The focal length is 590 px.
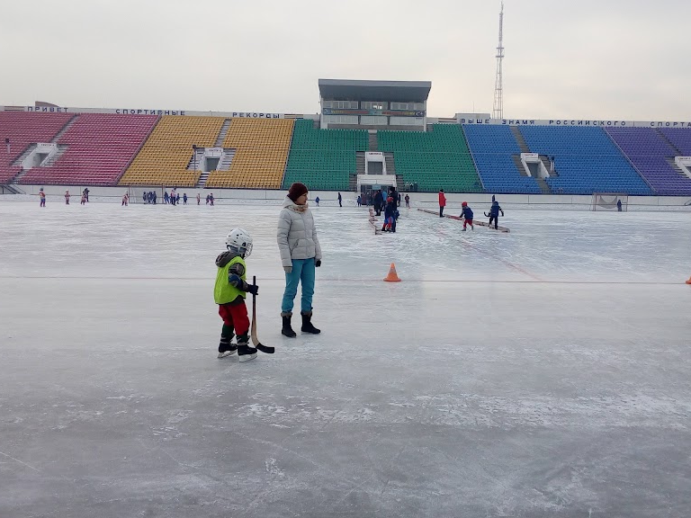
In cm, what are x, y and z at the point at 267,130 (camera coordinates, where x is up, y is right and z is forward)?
(1327, -799, 6210)

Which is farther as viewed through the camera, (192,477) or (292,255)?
(292,255)

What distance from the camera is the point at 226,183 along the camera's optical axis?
51070 millimetres

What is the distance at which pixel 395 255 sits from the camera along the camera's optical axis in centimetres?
1324

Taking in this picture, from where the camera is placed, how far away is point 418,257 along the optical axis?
12.9 meters

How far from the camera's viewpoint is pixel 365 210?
38135 millimetres

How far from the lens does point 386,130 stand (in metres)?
60.9

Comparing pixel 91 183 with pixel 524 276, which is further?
pixel 91 183

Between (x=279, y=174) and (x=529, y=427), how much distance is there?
50552mm

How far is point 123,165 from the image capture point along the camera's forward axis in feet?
178

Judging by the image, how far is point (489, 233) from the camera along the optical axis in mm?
20039

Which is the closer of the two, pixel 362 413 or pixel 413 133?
pixel 362 413

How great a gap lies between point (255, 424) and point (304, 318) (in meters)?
2.47

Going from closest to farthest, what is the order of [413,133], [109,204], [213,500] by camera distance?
[213,500]
[109,204]
[413,133]

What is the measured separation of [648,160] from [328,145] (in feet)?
103

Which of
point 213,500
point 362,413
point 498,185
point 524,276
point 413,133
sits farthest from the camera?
point 413,133

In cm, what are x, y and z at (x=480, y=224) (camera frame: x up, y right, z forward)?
(137, 530, 2304)

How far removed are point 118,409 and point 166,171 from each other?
52.2 m

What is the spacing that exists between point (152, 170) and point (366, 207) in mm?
21357

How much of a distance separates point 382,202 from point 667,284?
54.0 feet

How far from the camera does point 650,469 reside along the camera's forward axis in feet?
10.0

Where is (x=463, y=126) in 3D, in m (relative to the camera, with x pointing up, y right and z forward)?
(14.46, 12.89, 63.76)

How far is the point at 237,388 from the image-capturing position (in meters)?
4.46
